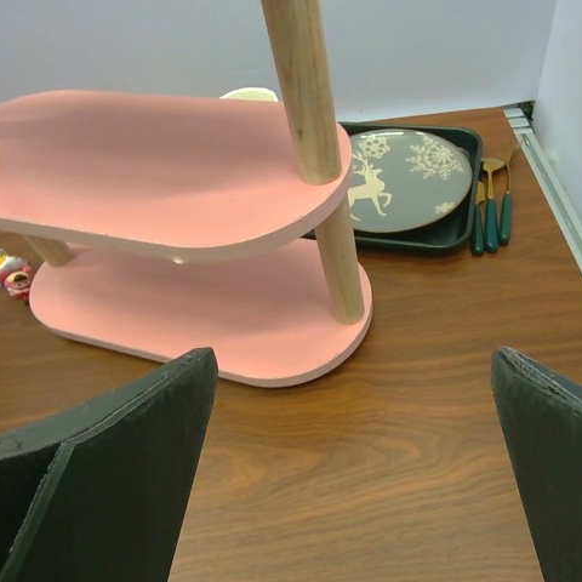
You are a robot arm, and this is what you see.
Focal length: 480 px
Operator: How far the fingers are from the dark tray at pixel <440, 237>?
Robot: 416 mm
